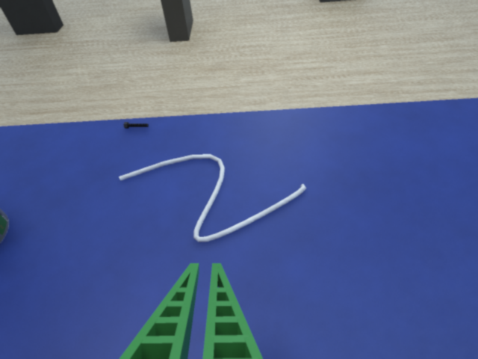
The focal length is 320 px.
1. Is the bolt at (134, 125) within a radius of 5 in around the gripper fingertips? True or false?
false
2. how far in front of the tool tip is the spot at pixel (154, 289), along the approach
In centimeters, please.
8.6 cm
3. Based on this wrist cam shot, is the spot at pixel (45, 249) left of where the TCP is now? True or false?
true
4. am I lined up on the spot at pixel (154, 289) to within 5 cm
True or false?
false
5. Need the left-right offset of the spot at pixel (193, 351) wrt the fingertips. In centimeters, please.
1.4 cm left
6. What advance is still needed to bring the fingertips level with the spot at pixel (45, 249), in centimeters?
12.9 cm
